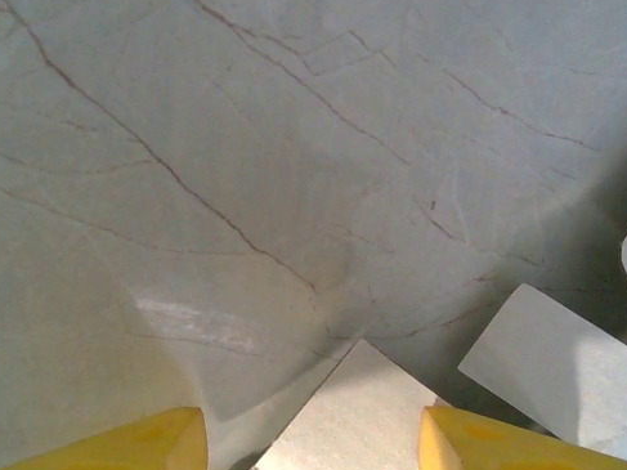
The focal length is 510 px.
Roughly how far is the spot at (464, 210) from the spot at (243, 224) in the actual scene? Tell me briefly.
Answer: Best guess: 4.3 cm.
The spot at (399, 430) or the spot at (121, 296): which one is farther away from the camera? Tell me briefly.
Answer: Farther: the spot at (399, 430)
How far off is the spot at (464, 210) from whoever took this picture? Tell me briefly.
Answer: 9.5 cm or so.
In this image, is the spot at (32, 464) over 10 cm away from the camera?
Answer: no
